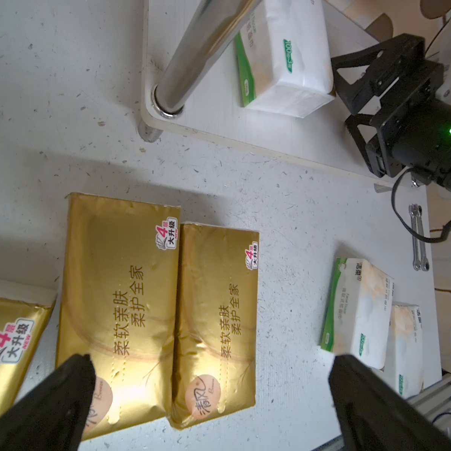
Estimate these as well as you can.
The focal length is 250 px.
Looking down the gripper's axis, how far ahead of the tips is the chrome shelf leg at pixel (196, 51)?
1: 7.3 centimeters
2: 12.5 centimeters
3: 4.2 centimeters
2
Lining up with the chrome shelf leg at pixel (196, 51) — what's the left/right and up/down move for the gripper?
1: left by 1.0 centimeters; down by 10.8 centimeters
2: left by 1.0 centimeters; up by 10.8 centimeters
2
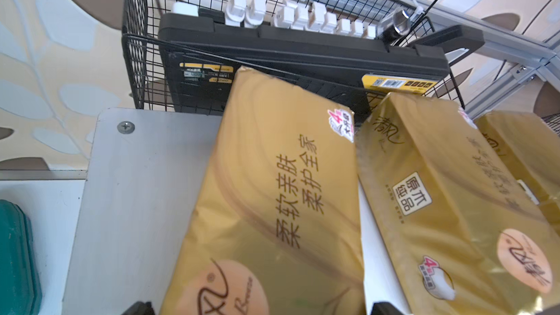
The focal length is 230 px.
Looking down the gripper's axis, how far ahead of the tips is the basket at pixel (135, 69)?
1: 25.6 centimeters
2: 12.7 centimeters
2
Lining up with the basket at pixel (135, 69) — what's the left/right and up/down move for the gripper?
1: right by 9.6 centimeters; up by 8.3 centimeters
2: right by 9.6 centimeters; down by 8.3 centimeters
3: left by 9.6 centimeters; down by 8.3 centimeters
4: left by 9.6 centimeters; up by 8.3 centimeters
4
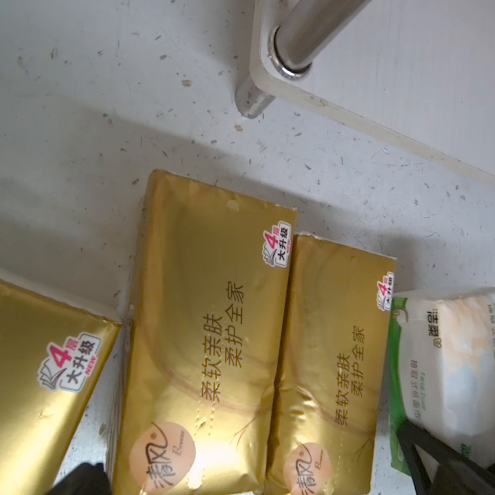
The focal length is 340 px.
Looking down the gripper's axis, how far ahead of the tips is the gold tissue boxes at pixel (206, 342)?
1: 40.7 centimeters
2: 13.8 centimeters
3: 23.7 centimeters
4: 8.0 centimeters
4
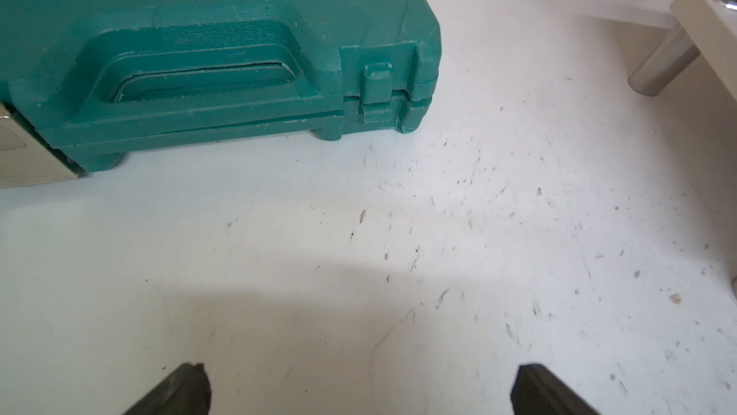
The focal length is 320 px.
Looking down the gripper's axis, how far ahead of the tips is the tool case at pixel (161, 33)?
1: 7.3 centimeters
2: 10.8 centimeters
2
